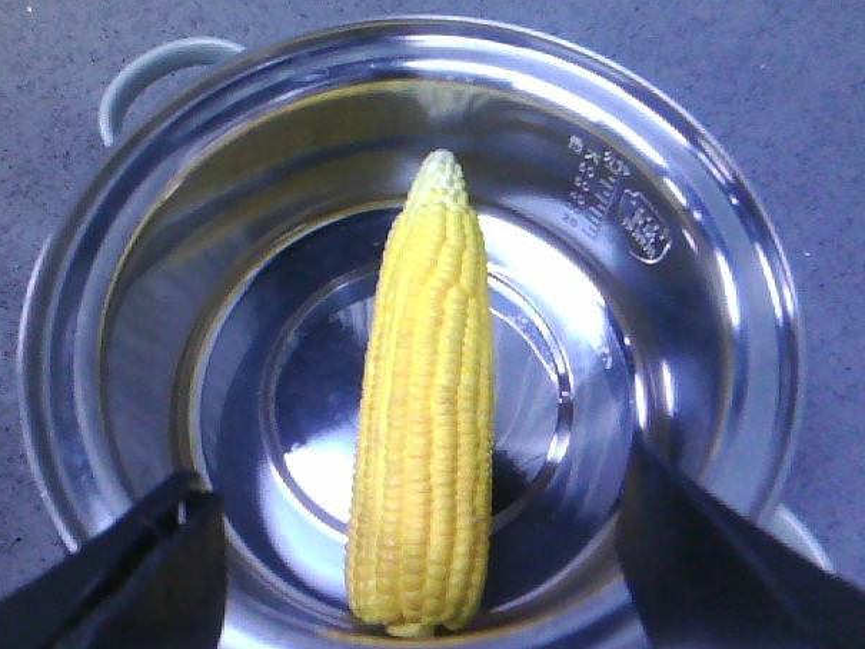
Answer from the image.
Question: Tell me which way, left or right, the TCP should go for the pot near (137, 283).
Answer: left

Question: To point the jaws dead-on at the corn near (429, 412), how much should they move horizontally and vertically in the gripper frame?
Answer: right by 0.2 inches; down by 1.4 inches

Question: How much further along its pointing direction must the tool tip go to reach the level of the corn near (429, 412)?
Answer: 4.0 inches

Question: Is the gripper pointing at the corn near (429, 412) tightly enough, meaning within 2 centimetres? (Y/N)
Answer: N

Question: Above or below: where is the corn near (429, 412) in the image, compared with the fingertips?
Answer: above

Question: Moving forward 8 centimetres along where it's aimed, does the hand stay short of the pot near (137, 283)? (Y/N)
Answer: Y

